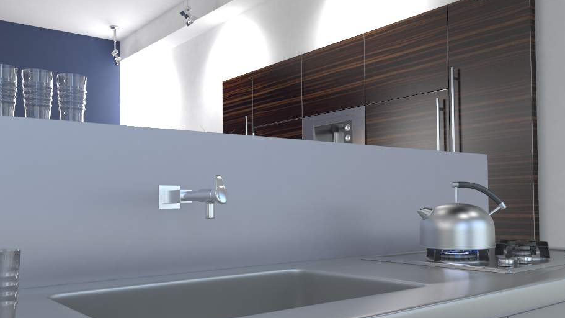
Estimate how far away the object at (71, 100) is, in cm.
137.4
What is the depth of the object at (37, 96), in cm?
132.5
